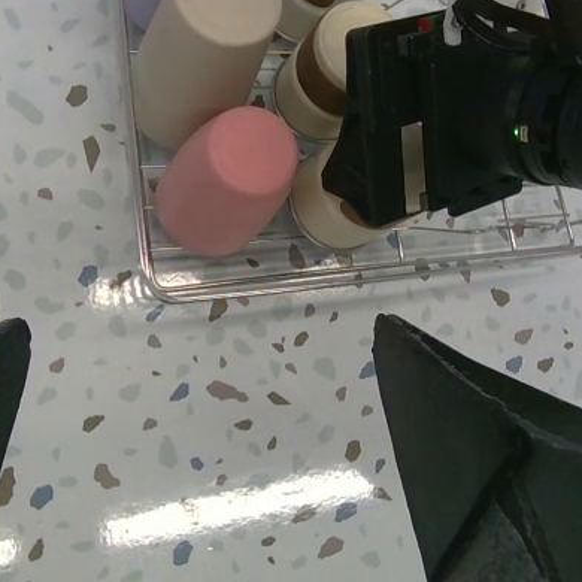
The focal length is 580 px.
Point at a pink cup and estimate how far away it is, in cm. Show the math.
Position in the image: (227, 182)
Opposite edges: (185, 145), (271, 218)
Size in the image = sqrt((271 - 185)^2 + (218 - 145)^2) = 113 px
True size ≈ 6.5 cm
Depth = focal length * true size / size in the image = 580 * 6.5 / 113 = 33.4 cm
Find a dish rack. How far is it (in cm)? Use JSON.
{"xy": [548, 223], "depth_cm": 52.7}
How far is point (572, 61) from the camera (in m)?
0.20
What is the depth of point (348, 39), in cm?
27.1
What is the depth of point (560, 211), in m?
0.53
